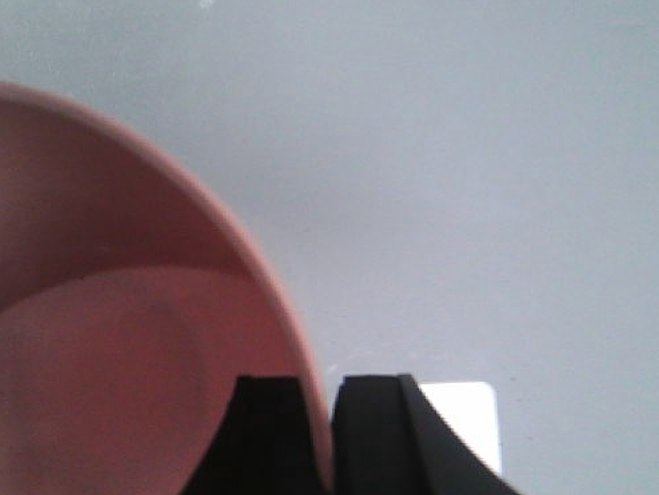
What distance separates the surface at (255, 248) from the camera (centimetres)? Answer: 27.0 centimetres
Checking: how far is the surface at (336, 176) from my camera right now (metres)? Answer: 0.287 metres
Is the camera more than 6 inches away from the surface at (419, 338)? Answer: yes
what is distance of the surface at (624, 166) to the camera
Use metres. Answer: 0.298 metres
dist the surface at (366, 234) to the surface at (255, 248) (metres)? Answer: 0.050 metres
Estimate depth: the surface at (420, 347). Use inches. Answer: 11.4 inches
